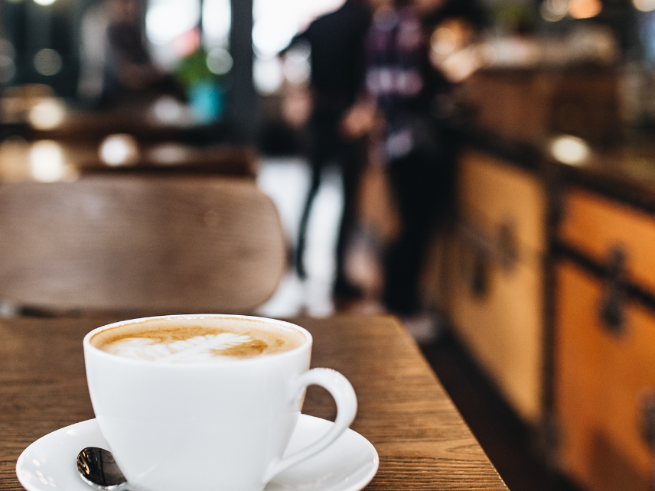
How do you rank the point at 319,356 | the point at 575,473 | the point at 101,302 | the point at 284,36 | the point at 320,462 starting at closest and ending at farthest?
the point at 320,462 → the point at 319,356 → the point at 101,302 → the point at 575,473 → the point at 284,36

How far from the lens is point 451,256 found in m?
3.61

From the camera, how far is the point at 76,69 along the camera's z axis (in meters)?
9.23

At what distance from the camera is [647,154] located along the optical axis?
2354 mm

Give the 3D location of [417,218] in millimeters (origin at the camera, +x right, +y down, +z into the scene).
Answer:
(376, -113, 3554)

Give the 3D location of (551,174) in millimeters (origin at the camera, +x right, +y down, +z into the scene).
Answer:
(619, -196, 2355)

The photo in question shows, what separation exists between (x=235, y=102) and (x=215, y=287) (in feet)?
13.2

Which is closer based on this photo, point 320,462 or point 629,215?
point 320,462

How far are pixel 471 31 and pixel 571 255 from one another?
6.73 metres

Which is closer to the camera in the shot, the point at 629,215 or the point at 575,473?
the point at 629,215

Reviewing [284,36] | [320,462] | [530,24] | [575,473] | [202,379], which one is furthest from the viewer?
[284,36]

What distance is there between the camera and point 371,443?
1.72 feet

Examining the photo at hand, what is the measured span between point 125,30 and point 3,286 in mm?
4916

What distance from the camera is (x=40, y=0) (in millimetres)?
8953

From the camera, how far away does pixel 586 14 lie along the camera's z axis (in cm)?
254

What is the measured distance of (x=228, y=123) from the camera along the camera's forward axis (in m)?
4.36

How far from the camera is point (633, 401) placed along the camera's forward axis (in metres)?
1.86

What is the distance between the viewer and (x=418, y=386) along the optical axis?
676 mm

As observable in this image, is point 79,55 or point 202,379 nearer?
point 202,379

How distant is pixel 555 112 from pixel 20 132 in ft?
11.4

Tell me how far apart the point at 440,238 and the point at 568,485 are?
1.62m

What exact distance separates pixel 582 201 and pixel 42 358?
1689 mm

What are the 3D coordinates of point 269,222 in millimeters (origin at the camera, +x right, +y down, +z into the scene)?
(-81, -33, 1186)
